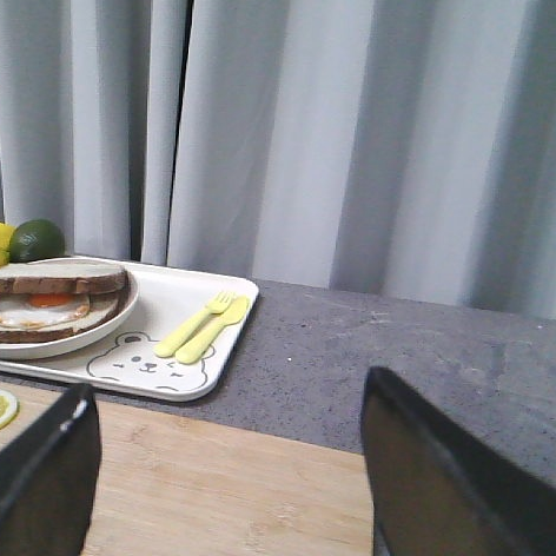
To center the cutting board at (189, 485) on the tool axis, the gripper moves 2.8 centimeters to the left and 20.7 centimeters down.
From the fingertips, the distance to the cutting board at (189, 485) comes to 29.8 centimeters.
